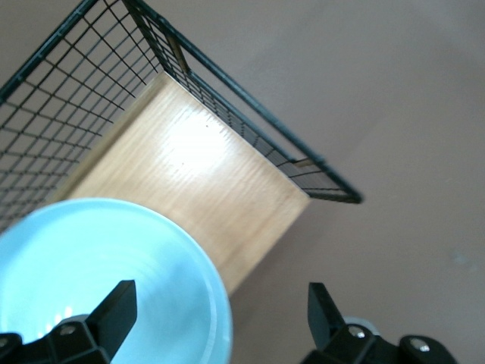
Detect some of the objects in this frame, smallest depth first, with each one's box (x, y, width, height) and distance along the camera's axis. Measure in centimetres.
1. light blue plate: [0, 199, 232, 165], 21.0 cm
2. light wooden board: [51, 74, 258, 219], 22.4 cm
3. black wire basket: [0, 0, 362, 231], 37.6 cm

